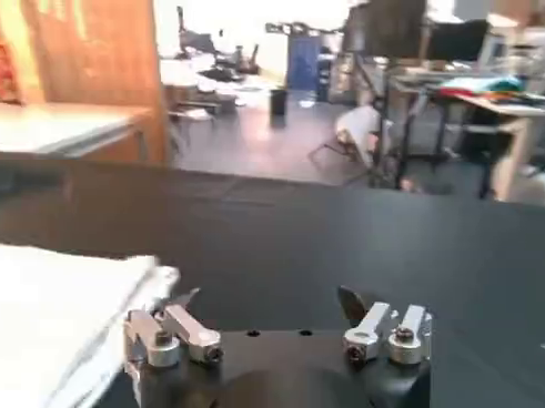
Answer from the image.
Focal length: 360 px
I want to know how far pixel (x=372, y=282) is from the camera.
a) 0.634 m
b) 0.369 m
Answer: b
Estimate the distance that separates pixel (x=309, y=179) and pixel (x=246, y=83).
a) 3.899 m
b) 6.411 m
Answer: a
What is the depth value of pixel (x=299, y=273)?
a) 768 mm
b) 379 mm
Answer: b
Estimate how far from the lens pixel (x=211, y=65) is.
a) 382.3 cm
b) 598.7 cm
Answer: b
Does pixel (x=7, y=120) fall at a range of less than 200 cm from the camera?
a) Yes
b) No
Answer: a
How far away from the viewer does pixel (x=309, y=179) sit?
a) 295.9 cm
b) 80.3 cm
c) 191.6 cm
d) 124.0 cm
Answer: a
